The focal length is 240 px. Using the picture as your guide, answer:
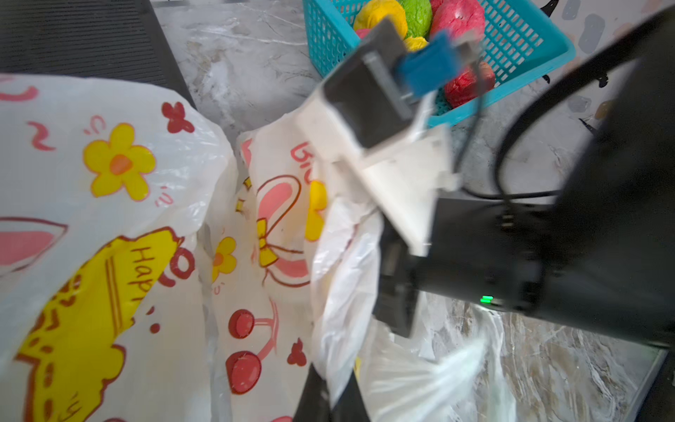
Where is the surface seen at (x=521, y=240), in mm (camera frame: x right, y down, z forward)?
(90, 10, 113)

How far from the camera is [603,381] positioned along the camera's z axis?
0.284 m

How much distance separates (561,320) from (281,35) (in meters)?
0.422

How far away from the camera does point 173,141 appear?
128 mm

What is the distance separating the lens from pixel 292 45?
1.136ft

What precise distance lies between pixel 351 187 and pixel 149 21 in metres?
0.272

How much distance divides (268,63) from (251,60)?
0.073ft

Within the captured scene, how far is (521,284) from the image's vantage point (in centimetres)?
10.9

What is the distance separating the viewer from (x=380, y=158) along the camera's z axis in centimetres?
8.9

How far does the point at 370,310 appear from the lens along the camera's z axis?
0.293ft

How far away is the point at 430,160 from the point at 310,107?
0.070 metres

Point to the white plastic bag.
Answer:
[340, 263]

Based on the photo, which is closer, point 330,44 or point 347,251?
point 347,251

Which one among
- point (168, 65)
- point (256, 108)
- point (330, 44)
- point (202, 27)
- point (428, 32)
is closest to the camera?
point (168, 65)

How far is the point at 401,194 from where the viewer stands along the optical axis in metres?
0.104

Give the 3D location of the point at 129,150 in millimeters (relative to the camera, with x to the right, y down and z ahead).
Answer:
(-100, -31, 115)

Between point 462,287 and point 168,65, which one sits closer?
point 462,287

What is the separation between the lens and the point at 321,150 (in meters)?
0.090
